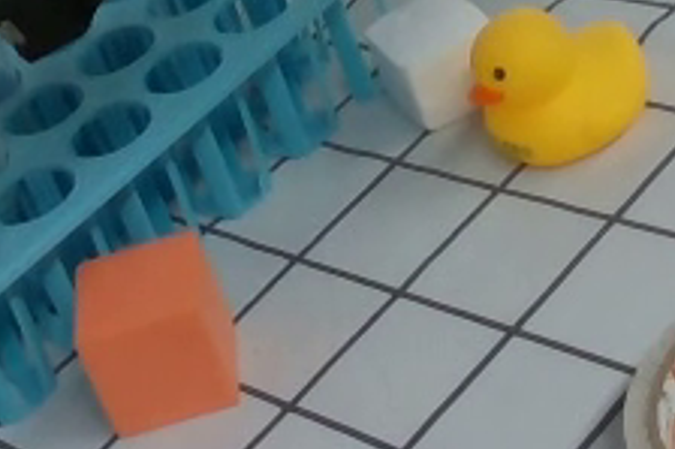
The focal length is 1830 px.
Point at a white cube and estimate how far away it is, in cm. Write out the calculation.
Location: (420, 40)
Endpoints: (406, 4), (470, 110)
Size in pixels = sqrt((470 - 406)^2 + (110 - 4)^2) = 124 px
Actual size: about 3.9 cm
Distance = focal length * actual size / size in pixels = 1830 * 3.9 / 124 = 57.6 cm
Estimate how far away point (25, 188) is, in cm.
53.1
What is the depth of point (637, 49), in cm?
53.1
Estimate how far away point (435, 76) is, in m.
0.553
